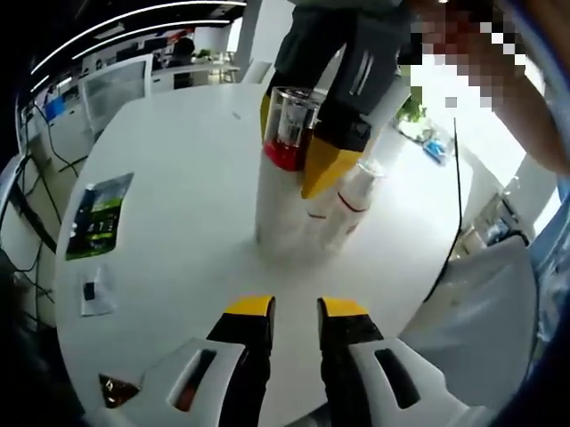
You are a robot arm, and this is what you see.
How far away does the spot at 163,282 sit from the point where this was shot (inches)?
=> roughly 6.1 in
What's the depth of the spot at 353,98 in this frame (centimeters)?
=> roughly 7.6 cm
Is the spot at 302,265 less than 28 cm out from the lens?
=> yes
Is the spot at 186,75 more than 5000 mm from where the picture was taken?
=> no
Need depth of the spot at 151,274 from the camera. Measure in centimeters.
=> roughly 15.6 cm
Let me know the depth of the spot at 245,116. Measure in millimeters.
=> roughly 473 mm
